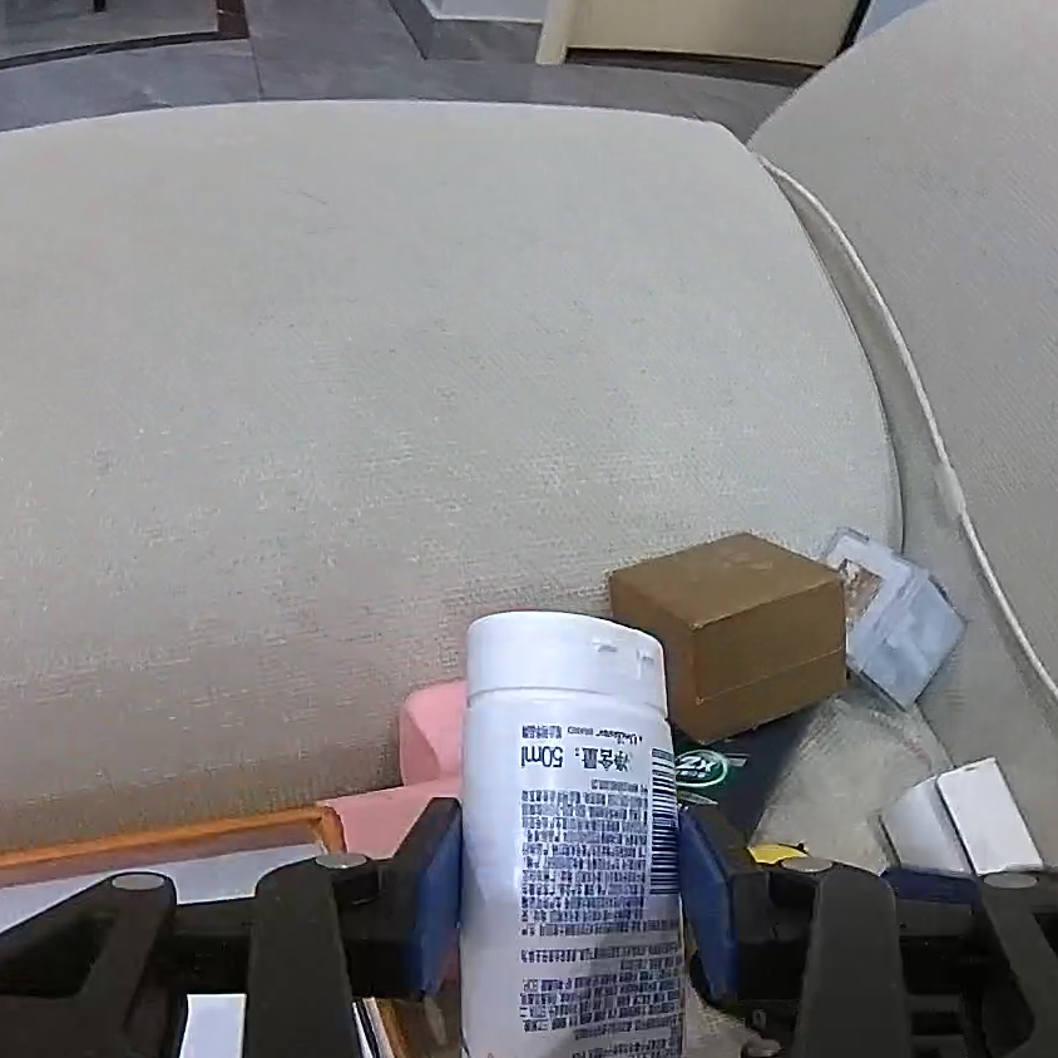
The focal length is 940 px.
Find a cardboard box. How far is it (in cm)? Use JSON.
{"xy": [741, 616], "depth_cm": 28.6}
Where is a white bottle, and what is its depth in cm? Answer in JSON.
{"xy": [567, 904], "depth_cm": 12.7}
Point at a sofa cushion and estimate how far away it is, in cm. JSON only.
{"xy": [73, 480], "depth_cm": 25.4}
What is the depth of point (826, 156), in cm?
41.0
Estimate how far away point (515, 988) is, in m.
0.12
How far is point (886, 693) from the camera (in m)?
0.34
